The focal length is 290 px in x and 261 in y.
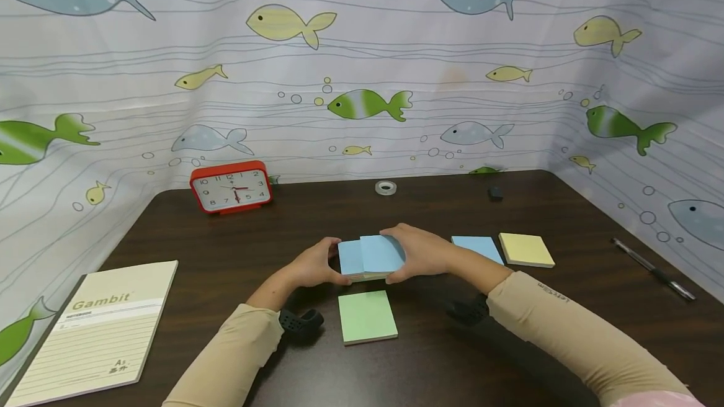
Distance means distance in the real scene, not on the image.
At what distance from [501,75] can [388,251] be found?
0.461 metres

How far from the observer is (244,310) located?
356mm

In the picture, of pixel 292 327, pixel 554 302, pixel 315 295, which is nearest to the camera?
pixel 554 302

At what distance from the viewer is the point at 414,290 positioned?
45.9 centimetres

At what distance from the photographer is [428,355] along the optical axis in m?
0.386

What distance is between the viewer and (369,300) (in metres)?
0.437

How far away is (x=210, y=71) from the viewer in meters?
0.507

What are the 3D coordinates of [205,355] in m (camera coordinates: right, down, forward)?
(-0.174, 0.188, 0.319)

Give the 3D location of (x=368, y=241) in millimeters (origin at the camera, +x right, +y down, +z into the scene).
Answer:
(10, 66, 456)

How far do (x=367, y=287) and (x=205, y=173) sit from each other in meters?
0.405

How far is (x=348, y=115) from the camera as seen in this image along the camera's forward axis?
59.7cm

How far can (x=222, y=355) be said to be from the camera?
0.314 metres

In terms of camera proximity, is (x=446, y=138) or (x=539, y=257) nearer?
(x=539, y=257)

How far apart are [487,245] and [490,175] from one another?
31.6cm

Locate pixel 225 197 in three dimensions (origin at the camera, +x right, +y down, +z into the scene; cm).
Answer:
(-28.9, -1.5, 60.7)

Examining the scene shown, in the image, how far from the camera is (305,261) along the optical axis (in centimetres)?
42.7

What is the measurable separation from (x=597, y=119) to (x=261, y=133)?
714 mm

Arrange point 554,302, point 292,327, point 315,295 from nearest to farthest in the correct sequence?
point 554,302
point 292,327
point 315,295

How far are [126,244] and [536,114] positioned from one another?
91.8 cm

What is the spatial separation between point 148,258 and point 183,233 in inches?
3.04

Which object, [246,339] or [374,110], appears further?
[374,110]

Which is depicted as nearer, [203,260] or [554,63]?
[203,260]

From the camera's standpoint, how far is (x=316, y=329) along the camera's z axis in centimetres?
39.2
